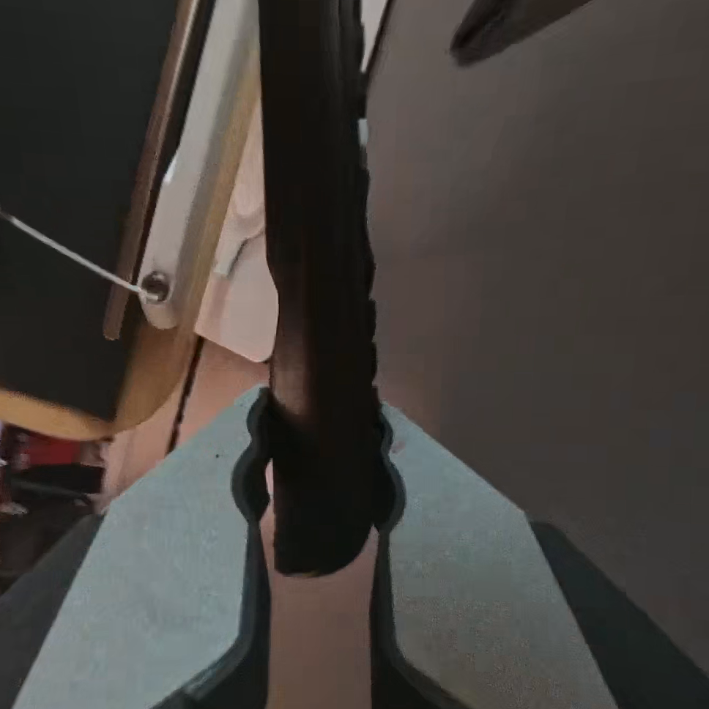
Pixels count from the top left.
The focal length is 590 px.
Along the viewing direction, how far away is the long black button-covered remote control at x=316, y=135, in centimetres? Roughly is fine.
12 cm

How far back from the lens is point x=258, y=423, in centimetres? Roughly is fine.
12 cm

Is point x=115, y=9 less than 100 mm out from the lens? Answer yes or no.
no

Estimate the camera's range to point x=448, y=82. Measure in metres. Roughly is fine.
0.28 m

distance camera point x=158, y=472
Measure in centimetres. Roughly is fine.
10 cm

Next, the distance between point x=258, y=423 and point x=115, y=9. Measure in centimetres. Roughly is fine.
22 cm

